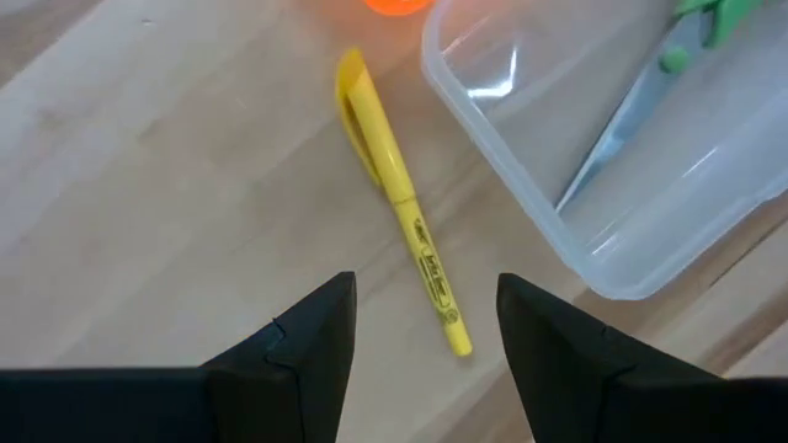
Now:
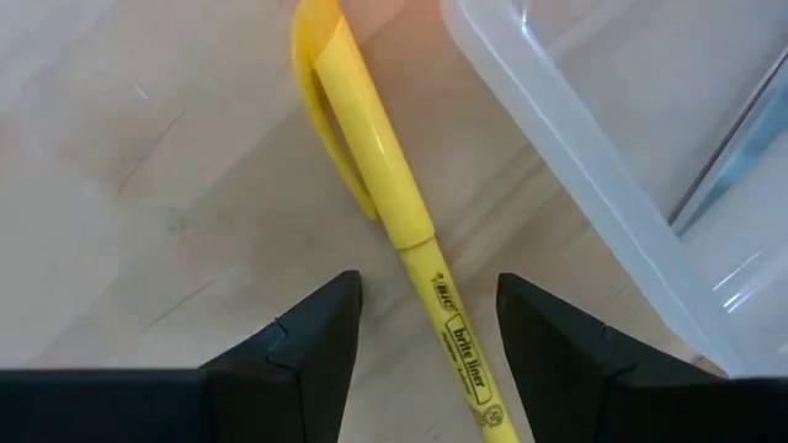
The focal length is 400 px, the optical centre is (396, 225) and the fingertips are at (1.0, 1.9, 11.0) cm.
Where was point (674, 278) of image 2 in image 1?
[562, 234]
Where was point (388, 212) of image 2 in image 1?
[387, 181]
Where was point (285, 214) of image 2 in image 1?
[324, 182]
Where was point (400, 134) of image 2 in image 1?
[396, 133]
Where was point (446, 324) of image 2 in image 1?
[421, 252]
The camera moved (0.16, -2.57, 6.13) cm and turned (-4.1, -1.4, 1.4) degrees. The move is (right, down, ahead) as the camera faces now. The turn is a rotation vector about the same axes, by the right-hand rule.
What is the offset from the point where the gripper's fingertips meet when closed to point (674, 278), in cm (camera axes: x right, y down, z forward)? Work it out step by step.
Same point in image 1: (562, 234)
Lens distortion: small
Without the rotation = (562, 234) rotated by (4.1, 1.4, -1.4) degrees = (574, 201)
Parallax in x = 574 - 674 = -100 px
Pixels from centre = 574 - 396 = 178 px
Depth = (focal length · move right - pixels from centre · move ahead) / parallax = (400 · 0.16 - 178 · 6.13) / (-100) = (64 - 1091.14) / (-100) = -1027.14 / (-100) = 10.3 cm
Right of the camera = (x - centre x) · depth / focal length = (674 - 396) · 10.3 / 400 = 7.2 cm
Down from the camera = (y - centre y) · depth / focal length = (278 - 225) · 10.3 / 400 = 1.4 cm
Offset = (right, down, depth) - fingertips = (7.2, 1.4, 10.3) - (1.0, 1.9, 11.0) = (6.2, -0.5, -0.7) cm
Is that point where the fingertips would close? no
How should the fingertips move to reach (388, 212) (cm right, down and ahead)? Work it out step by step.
Same point in image 1: (387, 181)
Lens distortion: small
Without the rotation = (387, 181) rotated by (4.1, 1.4, -1.4) degrees = (395, 152)
Parallax in y = 152 - 212 = -60 px
Pixels from centre = 152 - 225 = -73 px
Depth = (focal length · move down - pixels from centre · move ahead) / parallax = (400 · (-2.57) - (-73) · 6.13) / (-60) = (-1028 - (-447.49)) / (-60) = -580.51 / (-60) = 9.7 cm
Right of the camera = (x - centre x) · depth / focal length = (388 - 396) · 9.7 / 400 = -0.2 cm
Down from the camera = (y - centre y) · depth / focal length = (212 - 225) · 9.7 / 400 = -0.3 cm
Offset = (right, down, depth) - fingertips = (-0.2, -0.3, 9.7) - (1.0, 1.9, 11.0) = (-1.2, -2.2, -1.3) cm
Is that point where the fingertips would close? no
